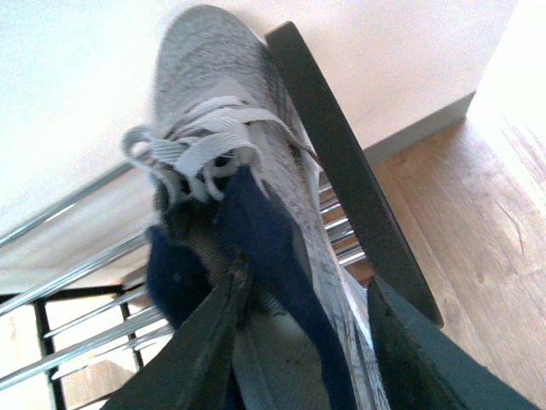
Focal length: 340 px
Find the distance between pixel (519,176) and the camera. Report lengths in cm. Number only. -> 59.2
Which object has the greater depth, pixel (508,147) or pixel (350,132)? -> pixel (508,147)
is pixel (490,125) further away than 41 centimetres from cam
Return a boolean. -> true
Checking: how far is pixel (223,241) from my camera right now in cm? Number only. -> 10.8
